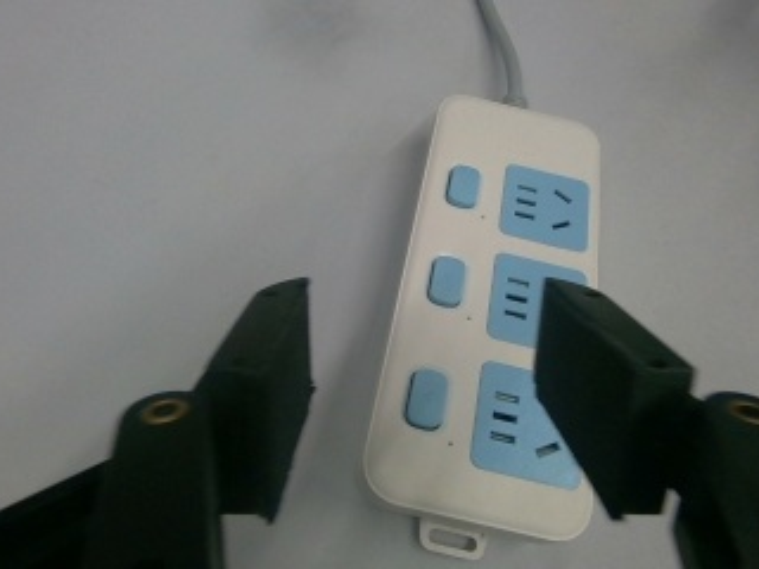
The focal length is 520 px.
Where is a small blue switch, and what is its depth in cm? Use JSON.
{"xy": [430, 385], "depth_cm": 16.1}
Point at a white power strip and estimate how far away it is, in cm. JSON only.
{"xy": [473, 468], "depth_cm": 15.2}
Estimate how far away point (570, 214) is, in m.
0.196
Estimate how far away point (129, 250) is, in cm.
20.4
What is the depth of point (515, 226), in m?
0.191
